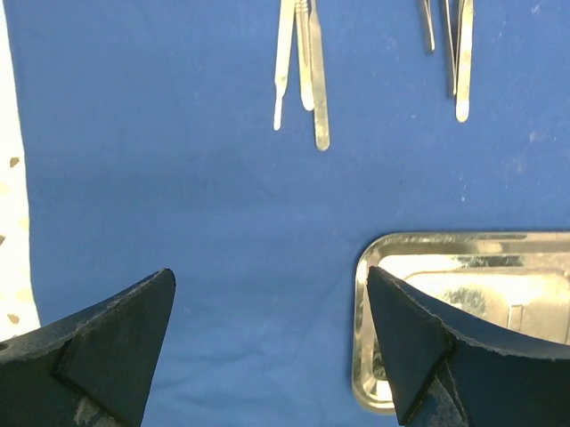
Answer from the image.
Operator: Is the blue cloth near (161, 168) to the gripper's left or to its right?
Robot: left
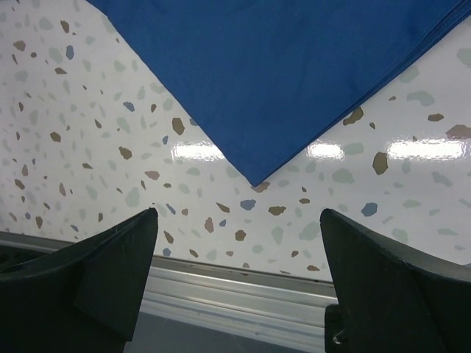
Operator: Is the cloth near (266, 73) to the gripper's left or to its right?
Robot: right
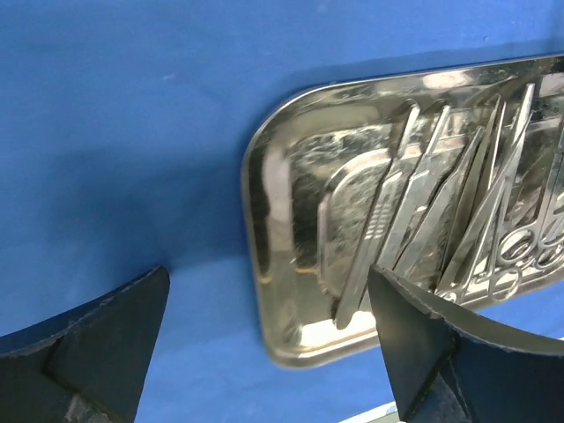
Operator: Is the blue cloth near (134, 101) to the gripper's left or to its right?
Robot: left
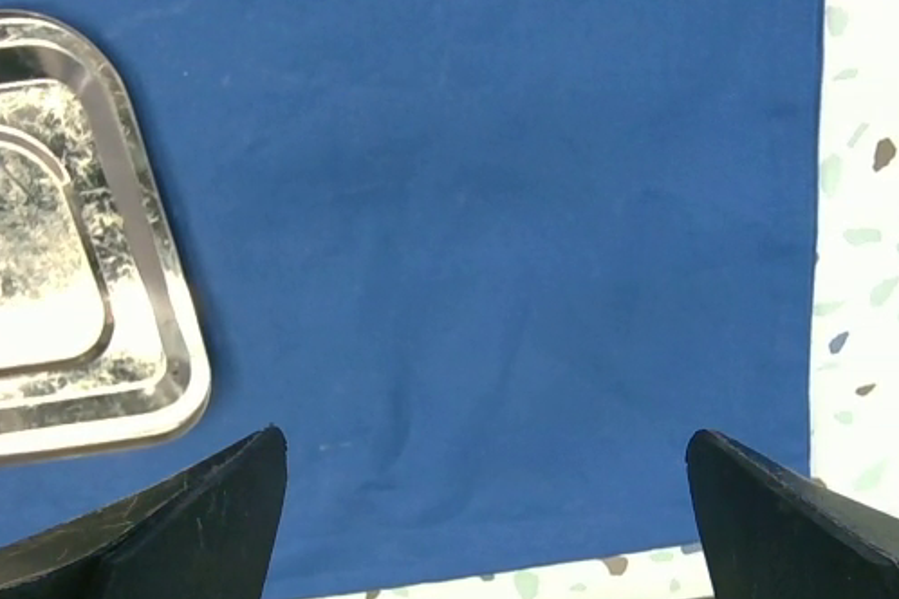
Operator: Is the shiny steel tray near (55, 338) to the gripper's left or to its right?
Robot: left
